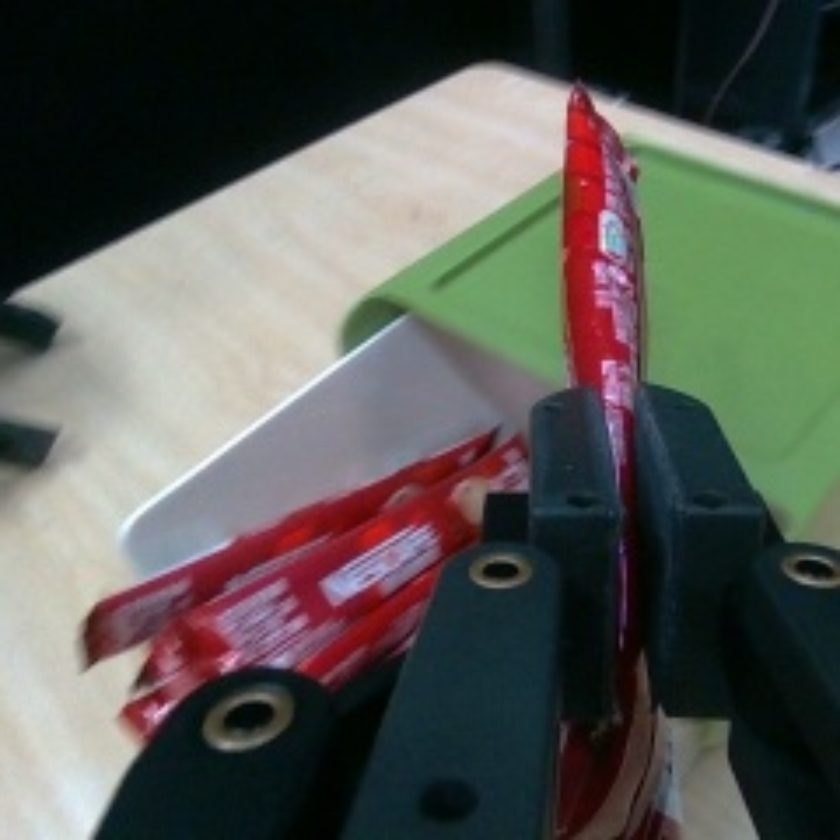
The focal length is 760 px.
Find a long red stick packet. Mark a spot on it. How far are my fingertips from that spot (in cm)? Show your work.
Where the fingertips would meet: at (598, 463), depth ≈ 11.2 cm
Long red stick packet: at (134, 614), depth ≈ 19.5 cm
Forward = object depth - fingertip depth = 19.5 - 11.2 = 8.3 cm
Right of the fingertips ≈ -11.3 cm
Down from the fingertips ≈ 4.4 cm
Distance = sqrt(forward^2 + right^2 + down^2) = sqrt(8.3^2 + (-11.3)^2 + 4.4^2) = 14.7 cm
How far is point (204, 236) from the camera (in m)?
0.506
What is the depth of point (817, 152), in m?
1.691
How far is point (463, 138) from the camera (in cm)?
58.0
